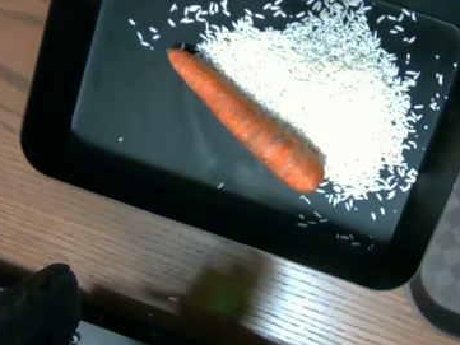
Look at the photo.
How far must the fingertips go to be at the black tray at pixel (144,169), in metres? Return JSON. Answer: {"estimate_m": 0.228}
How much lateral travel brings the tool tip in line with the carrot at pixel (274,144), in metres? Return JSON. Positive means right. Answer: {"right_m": 0.003}
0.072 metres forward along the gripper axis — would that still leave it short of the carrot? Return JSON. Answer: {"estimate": true}
